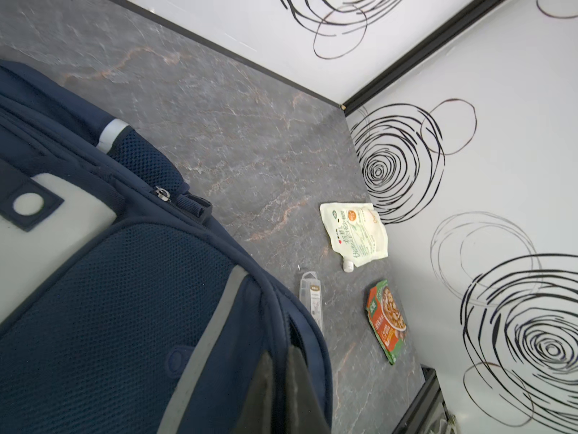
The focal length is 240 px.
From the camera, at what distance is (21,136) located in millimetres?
190

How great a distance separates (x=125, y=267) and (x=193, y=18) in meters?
0.436

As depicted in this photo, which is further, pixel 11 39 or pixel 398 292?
pixel 398 292

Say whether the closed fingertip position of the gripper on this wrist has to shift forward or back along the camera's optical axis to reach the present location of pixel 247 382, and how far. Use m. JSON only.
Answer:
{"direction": "forward", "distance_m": 0.029}

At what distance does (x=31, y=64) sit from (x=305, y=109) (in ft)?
1.528

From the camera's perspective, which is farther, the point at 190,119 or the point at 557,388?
the point at 557,388

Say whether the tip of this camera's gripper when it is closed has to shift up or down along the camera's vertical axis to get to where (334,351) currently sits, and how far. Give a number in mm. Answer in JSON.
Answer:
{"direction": "down", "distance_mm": 164}

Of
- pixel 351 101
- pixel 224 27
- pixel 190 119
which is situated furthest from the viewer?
pixel 351 101

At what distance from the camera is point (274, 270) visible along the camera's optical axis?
37.9 cm

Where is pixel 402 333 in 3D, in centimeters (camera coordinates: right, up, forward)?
(25.6, -24.8, 55.7)

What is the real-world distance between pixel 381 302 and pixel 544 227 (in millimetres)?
346

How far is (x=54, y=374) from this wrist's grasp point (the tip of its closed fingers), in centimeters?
15.0

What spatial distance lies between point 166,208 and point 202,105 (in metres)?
0.232

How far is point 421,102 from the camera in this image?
0.649 metres

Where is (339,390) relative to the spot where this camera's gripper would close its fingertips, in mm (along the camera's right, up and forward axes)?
(87, -217, 307)

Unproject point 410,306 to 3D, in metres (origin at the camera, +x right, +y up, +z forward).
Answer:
(0.333, -0.230, 0.675)

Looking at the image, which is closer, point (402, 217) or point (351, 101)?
point (402, 217)

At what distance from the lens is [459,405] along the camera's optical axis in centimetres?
60.3

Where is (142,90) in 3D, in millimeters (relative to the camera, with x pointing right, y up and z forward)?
(-196, 157, 317)

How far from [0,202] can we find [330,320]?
0.428 m

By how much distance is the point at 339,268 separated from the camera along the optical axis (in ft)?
1.624

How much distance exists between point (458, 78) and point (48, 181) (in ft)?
2.529

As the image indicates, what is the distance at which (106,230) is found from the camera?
0.182 meters

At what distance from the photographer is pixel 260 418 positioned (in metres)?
0.060

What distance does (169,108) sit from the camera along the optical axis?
0.337 meters

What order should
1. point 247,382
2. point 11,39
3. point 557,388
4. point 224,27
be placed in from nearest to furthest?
point 247,382
point 11,39
point 224,27
point 557,388

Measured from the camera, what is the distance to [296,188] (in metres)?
0.476
